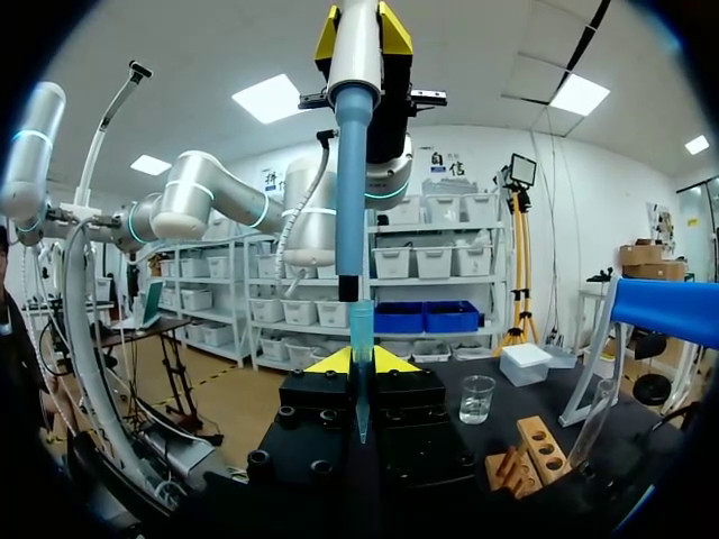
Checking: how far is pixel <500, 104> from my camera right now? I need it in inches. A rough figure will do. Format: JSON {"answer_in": 68}
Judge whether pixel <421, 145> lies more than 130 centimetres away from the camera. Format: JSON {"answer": true}
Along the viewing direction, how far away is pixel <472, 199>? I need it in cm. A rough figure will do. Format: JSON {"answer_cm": 170}
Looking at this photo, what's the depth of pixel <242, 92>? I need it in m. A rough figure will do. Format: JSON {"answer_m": 1.49}
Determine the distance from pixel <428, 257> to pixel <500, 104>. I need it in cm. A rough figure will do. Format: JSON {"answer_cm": 182}
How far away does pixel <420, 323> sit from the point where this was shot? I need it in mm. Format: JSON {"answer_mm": 1722}
